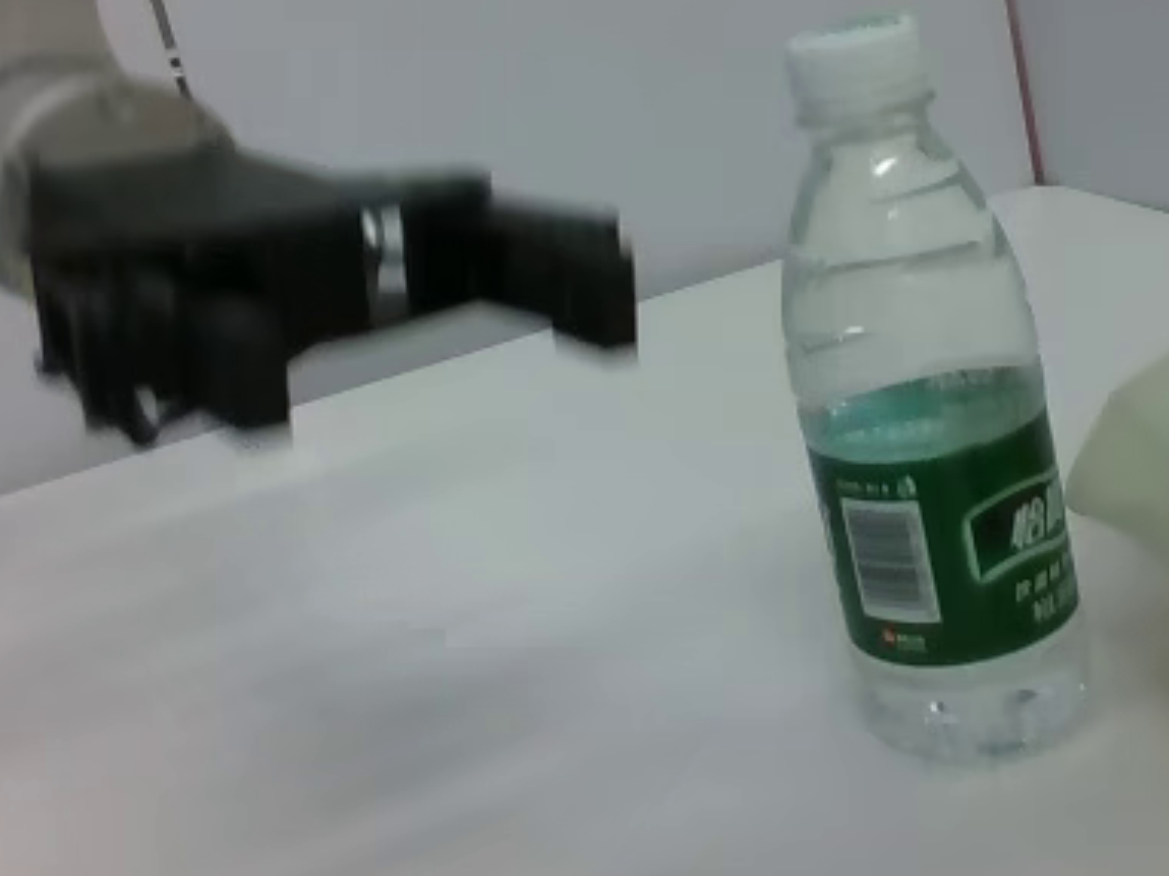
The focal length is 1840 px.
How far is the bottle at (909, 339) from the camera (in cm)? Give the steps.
Physical size ≈ 17.9 cm
Endpoints: (857, 22), (980, 759)
Size in the image = √((980 − 857)² + (759 − 22)²) = 747 px
Distance from the camera = focal length × physical size / size in the image = 1840 × 17.9 / 747 = 44.1 cm
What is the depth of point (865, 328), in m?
0.424
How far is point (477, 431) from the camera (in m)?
0.764
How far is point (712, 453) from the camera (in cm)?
68.8
